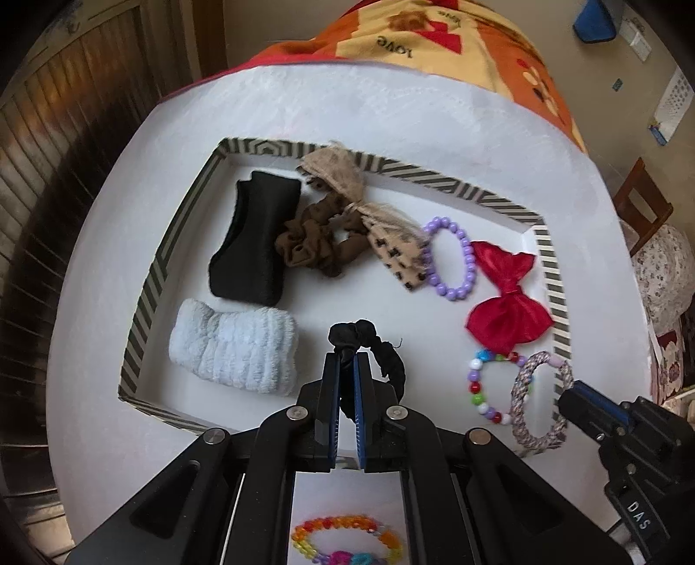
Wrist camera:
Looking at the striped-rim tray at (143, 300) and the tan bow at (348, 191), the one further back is the tan bow.
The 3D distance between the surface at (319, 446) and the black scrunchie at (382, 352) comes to 3 inches.
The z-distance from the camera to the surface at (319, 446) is 3 inches.
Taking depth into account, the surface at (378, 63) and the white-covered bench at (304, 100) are 5 inches apart.
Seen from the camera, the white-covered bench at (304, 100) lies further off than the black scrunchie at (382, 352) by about 4 inches.
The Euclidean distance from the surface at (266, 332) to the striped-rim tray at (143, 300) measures 4 inches.
